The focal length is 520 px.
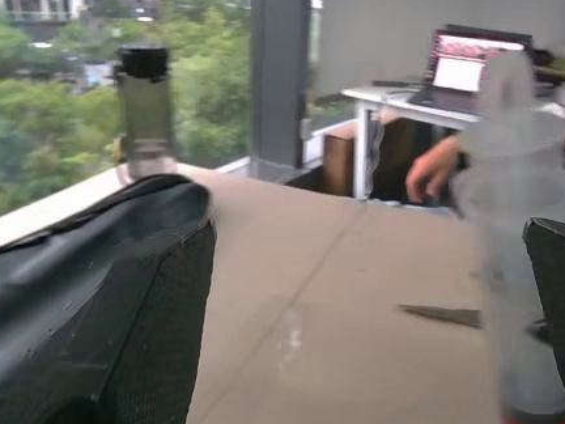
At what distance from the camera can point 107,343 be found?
0.06 metres

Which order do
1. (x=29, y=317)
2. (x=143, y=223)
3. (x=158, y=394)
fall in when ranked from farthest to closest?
(x=143, y=223) > (x=29, y=317) > (x=158, y=394)

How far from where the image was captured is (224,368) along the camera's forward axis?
399 millimetres

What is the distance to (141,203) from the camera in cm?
57.2

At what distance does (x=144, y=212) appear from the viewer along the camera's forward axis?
55.6 centimetres

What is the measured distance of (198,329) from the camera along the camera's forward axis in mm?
93

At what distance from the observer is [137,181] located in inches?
25.91

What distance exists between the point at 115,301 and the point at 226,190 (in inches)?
25.30

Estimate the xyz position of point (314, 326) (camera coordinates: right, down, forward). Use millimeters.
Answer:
(28, 99, 449)

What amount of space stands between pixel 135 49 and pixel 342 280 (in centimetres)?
36.6

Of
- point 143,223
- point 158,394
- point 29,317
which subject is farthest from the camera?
point 143,223

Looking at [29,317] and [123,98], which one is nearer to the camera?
[29,317]

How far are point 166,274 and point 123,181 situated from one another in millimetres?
632

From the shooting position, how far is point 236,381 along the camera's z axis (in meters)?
0.39

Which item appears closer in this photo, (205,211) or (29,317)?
(29,317)

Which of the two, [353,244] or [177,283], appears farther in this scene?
[353,244]

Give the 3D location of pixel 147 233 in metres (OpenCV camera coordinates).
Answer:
(-0.131, 0.022, 0.526)

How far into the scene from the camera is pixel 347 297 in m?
0.49

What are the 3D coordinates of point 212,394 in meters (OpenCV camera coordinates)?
(-0.049, 0.129, 0.375)

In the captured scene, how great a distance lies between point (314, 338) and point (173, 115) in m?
0.39

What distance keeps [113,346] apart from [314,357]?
0.37 metres

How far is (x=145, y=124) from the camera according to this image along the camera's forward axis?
2.204ft
